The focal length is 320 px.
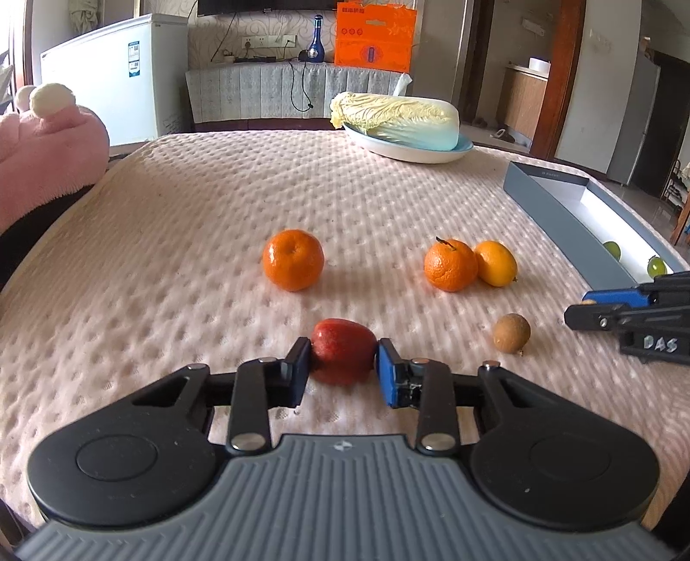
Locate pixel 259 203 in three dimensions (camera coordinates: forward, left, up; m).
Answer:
(0.301, 0.082, 0.066)

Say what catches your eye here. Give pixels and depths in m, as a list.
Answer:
- red fruit (342, 355): 0.138 m

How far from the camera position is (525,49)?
8.244ft

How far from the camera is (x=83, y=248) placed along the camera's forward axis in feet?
0.732

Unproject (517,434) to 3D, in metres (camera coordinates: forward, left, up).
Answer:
(0.056, -0.038, -0.036)

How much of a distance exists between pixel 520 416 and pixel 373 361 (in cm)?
9.0

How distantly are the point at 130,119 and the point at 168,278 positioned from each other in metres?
1.670

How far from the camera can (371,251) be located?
0.837ft

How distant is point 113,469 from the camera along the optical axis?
42mm

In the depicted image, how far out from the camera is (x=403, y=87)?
1489mm

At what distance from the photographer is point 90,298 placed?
18.0 centimetres

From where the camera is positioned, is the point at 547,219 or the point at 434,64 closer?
the point at 547,219

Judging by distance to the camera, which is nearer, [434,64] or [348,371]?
[348,371]

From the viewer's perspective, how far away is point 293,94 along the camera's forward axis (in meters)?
1.517

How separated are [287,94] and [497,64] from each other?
8.661ft

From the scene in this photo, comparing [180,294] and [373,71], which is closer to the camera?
[180,294]

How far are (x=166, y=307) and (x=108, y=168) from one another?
35.9 centimetres

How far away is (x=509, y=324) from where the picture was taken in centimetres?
17.5
